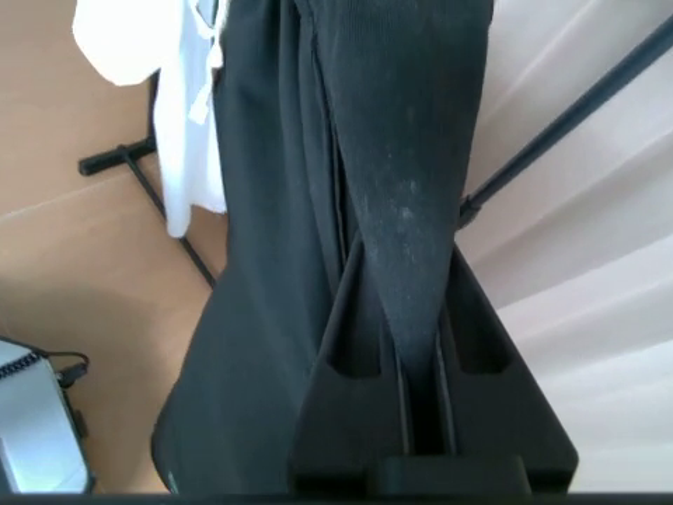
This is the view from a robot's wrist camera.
Find the distance between the spot at (529, 48) and the camera. Roughly is fine. 28 in
Find the distance between the spot at (140, 128) and the camera. Roughly is fine. 52 in
Find the distance between the spot at (529, 70) and the camera. Roughly is fine. 29 in
Find the distance between the spot at (117, 450) and the camera. Roughly is fine. 40 in
Find the distance between the spot at (9, 176) and the camera. Roughly is fine. 45 in
Find the distance between the spot at (23, 314) and the camera. Roughly is fine. 41 in
